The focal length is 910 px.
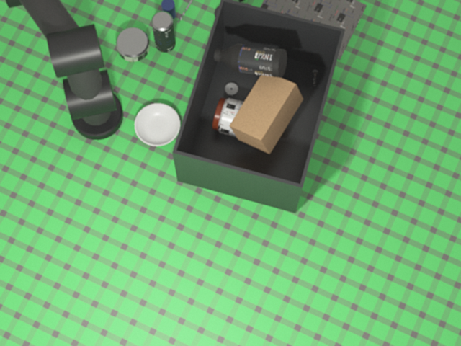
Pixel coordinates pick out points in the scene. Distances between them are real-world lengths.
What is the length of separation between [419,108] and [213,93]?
522mm

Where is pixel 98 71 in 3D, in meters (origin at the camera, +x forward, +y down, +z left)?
(2.069, -0.232, 0.300)

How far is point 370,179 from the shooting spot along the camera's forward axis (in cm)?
224.4

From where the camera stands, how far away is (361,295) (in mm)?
2158

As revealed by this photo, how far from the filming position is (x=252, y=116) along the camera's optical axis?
2107 mm

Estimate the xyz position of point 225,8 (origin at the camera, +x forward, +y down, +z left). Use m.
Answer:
(2.173, -0.393, 0.011)

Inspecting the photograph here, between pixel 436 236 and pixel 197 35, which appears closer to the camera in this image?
pixel 436 236

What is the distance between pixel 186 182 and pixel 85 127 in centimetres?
28.5

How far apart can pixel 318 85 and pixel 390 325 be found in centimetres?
62.5

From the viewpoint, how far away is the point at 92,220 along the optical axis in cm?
221.0

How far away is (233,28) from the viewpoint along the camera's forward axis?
7.430ft

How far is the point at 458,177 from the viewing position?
7.368 feet

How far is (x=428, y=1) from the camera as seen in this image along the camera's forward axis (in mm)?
2389

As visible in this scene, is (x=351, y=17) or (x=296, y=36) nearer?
(x=296, y=36)

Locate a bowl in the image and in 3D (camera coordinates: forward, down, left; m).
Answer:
(157, 125), at (2.280, -0.120, 0.183)

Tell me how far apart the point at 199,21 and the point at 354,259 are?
73.2 cm

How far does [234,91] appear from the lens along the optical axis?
7.538ft

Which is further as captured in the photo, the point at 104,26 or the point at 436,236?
the point at 104,26

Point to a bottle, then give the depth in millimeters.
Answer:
(253, 60), 2095 millimeters
